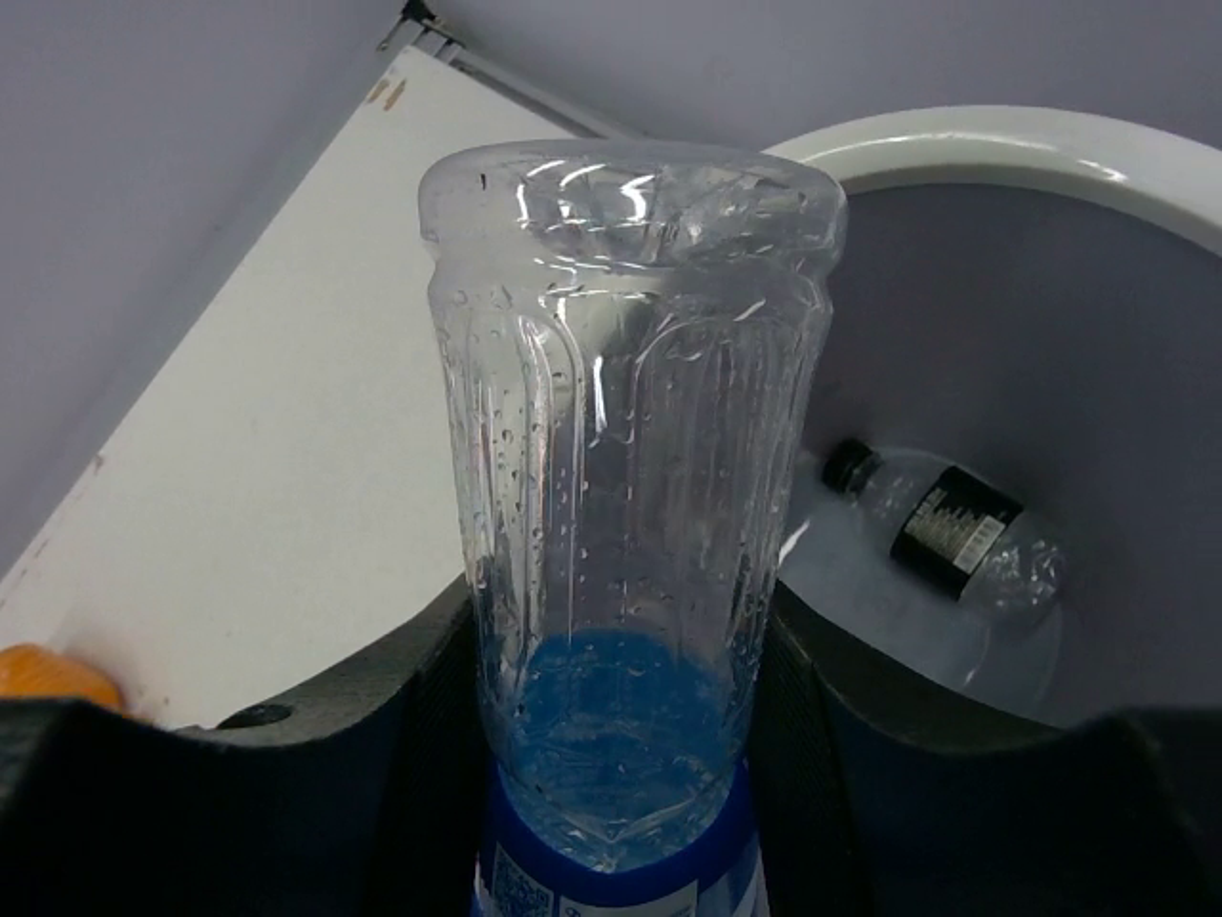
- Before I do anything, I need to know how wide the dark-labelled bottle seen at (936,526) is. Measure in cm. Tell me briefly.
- Roughly 6.5 cm.
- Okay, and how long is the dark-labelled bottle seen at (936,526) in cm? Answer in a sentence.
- It's about 14.4 cm long.
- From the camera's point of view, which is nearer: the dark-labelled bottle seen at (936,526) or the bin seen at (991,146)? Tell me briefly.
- Looks like the bin.
